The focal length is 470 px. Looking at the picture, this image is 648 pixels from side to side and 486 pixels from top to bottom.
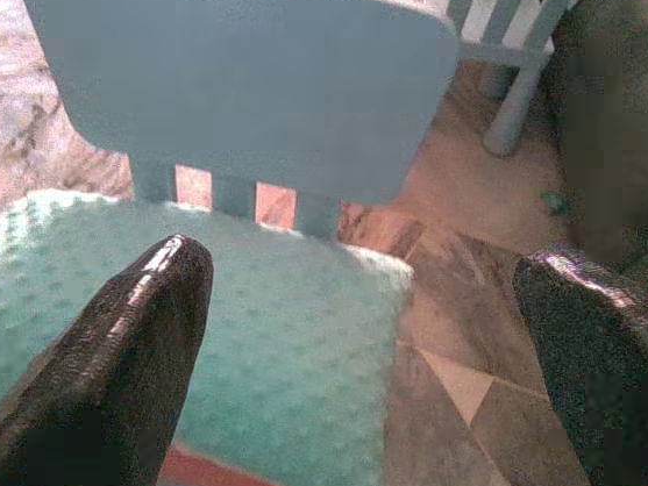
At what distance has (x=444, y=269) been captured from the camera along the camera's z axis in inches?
39.85

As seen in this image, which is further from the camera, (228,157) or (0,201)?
(0,201)

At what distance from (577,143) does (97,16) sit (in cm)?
96.4

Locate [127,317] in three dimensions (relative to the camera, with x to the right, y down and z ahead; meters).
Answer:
(-0.028, 0.011, 0.066)

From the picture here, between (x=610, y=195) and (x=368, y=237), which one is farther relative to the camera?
(x=368, y=237)

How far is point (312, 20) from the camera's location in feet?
1.217

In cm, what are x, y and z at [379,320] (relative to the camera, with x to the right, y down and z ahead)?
(4.9, 6.7, 41.1)

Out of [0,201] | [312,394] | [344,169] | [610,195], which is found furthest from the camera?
[0,201]

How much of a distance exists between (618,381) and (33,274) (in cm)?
42.1

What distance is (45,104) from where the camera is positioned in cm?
122.9

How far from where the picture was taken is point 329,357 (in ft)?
1.212

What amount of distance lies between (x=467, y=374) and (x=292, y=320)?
0.607 m

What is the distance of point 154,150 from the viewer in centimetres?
47.9

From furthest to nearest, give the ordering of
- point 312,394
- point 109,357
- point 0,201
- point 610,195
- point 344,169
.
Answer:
point 0,201 → point 610,195 → point 344,169 → point 312,394 → point 109,357

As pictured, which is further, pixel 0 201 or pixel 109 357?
pixel 0 201

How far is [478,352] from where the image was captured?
35.64 inches

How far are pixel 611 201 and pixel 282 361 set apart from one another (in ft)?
2.521

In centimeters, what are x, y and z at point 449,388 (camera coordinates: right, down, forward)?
(23.0, 26.6, 86.0)

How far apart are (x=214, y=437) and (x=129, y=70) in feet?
1.063

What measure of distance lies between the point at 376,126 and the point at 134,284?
36.8cm

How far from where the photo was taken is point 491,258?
3.407ft

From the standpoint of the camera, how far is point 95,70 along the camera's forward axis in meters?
0.431

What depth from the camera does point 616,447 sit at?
2.84 inches
